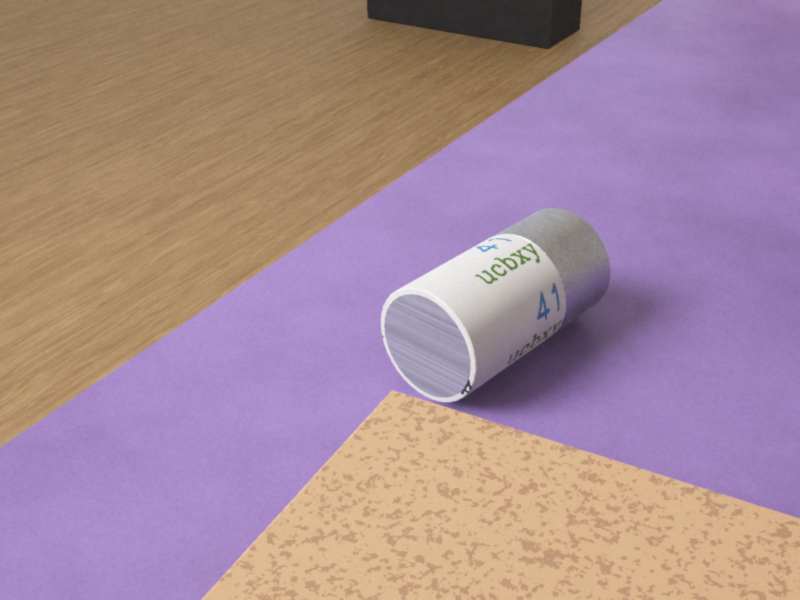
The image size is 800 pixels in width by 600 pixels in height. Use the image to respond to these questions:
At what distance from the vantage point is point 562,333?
0.237 metres

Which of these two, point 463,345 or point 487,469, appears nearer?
point 487,469

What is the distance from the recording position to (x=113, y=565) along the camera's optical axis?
0.175 m

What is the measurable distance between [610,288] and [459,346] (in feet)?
0.223

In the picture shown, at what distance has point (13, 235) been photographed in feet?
5.855

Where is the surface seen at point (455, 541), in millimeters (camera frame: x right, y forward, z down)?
(8, 147, 35)

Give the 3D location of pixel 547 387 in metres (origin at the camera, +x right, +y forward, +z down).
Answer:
(0.032, 0.219, 0.019)

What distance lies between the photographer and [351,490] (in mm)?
156

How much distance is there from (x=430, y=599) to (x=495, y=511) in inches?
0.79

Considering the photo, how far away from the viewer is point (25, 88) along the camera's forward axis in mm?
2442

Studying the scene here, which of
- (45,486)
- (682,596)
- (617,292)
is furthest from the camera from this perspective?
(617,292)

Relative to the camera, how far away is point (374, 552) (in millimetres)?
145

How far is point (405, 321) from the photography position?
21.0 centimetres

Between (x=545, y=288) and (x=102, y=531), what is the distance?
0.331 feet

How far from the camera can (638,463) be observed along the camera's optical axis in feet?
0.647

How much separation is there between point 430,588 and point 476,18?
274.4 centimetres

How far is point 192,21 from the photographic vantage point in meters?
2.927

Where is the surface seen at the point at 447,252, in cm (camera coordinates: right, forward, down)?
(1.3, 27.1, -1.3)

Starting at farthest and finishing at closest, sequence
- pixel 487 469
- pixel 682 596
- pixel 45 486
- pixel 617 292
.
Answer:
pixel 617 292
pixel 45 486
pixel 487 469
pixel 682 596

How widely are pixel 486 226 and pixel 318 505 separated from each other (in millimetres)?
145

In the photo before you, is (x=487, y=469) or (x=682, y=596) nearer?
(x=682, y=596)

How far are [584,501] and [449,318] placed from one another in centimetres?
5.7
